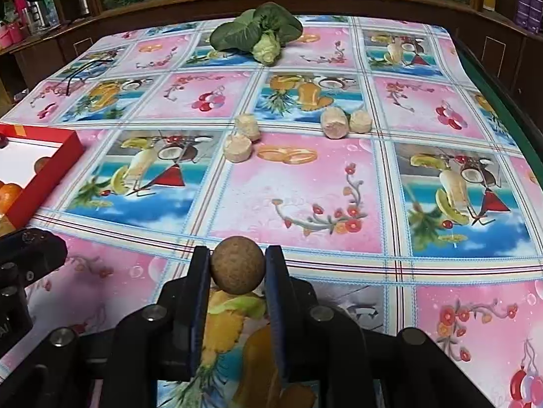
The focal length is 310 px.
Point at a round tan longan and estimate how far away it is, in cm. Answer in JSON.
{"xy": [237, 264], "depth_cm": 10.8}
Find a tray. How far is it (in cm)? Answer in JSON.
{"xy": [50, 170], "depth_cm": 27.0}
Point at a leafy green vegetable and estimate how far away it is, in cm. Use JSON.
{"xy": [263, 33], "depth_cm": 40.6}
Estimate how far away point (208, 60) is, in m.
0.461
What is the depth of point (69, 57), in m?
1.338
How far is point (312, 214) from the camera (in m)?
0.216
